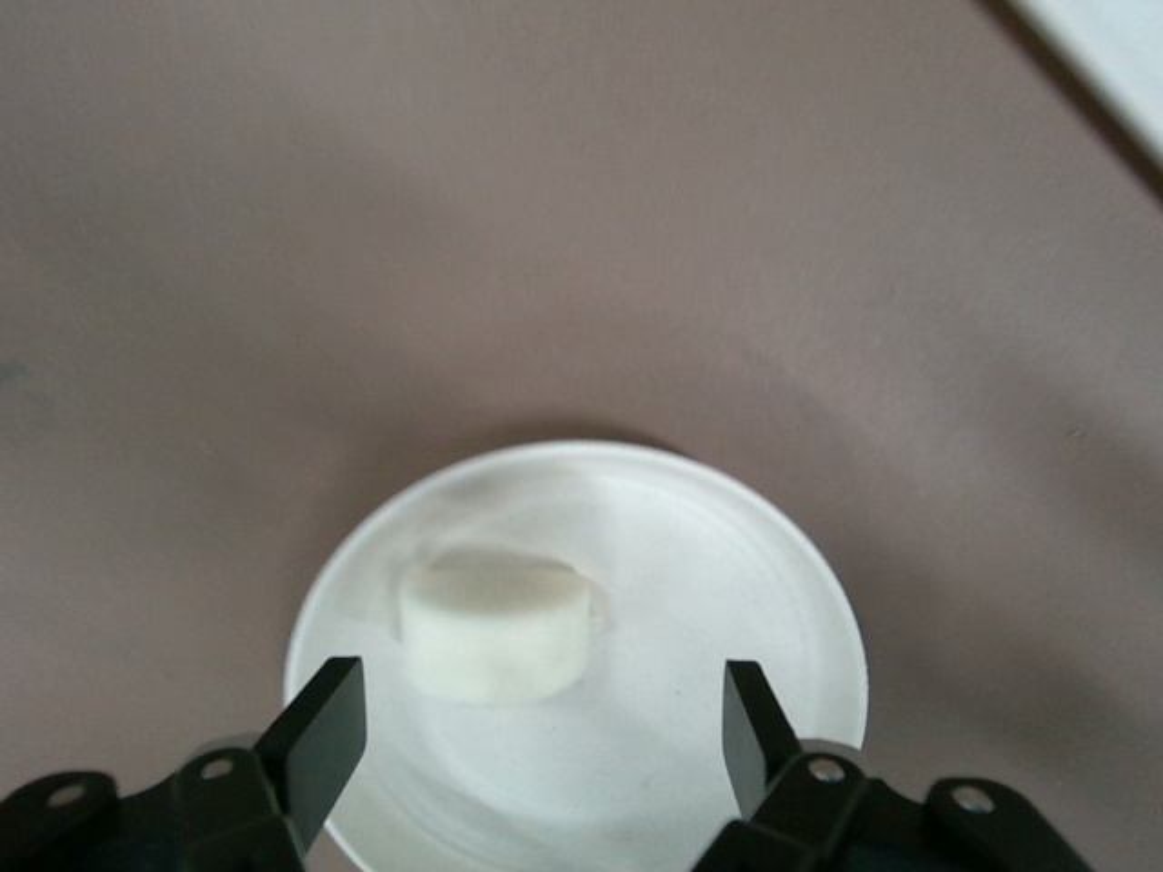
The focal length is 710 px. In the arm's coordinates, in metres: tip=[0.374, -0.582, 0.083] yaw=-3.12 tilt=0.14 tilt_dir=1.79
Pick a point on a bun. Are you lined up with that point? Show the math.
Bun: pixel (498, 625)
Where the gripper would land: (550, 569)
Offset right in the image ≈ -0.016 m
Offset up in the image ≈ -0.012 m
Image right, in the arm's axes = (cos(yaw), sin(yaw)) = (cos(-3.12), sin(-3.12)) = (-1.000, -0.022)
Image up, in the arm's axes = (-sin(yaw), cos(yaw)) = (0.022, -1.000)
Move = offset right × image right + offset up × image up = -0.016 × (-1.000, -0.022) + (-0.012) × (0.022, -1.000) = (0.016, 0.012) m
Goal = tip + move = (0.374, -0.582) + (0.016, 0.012) = (0.390, -0.570) m
Distance to move = √(0.016² + 0.012²) = 0.02000 m
Lined up (within 0.02 m)? 0.02000 ≥ 0.02, so no
